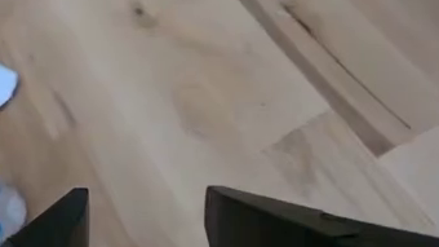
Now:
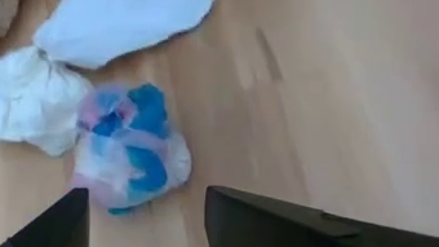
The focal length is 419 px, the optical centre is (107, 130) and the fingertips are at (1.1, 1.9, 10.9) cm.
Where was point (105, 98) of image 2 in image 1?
out of view
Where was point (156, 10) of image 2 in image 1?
out of view
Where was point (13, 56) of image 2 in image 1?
out of view
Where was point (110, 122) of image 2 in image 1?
out of view
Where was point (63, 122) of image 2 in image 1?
out of view
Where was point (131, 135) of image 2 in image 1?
out of view
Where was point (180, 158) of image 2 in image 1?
[12, 208]
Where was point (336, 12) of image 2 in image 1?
[103, 66]
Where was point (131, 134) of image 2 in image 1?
out of view
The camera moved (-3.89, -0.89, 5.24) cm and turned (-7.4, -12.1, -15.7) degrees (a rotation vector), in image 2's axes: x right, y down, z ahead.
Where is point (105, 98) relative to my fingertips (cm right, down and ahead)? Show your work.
In image 1: out of view, so can't triangulate
Estimated depth ≈ 17.4 cm
Right of the camera = (x − centre x) × depth ÷ focal length = (105 − 107) × 17.4 ÷ 419 = -0.1 cm
Down from the camera = (y − centre y) × depth ÷ focal length = (98 − 130) × 17.4 ÷ 419 = -1.3 cm
From the fingertips = (right, down, depth) − fingertips = (-0.1, -1.3, 17.4) − (1.1, 1.9, 10.9) = (-1.2, -3.2, 6.5) cm
Between the fingers? no
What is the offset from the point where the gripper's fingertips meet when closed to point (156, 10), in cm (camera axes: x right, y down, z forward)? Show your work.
In image 1: out of view, so can't triangulate
Estimated depth ≈ 21.6 cm
Right of the camera = (x − centre x) × depth ÷ focal length = (156 − 107) × 21.6 ÷ 419 = 2.5 cm
Down from the camera = (y − centre y) × depth ÷ focal length = (10 − 130) × 21.6 ÷ 419 = -6.2 cm
From the fingertips = (right, down, depth) − fingertips = (2.5, -6.2, 21.6) − (1.1, 1.9, 10.9) = (1.4, -8.1, 10.7) cm
Between the fingers? no
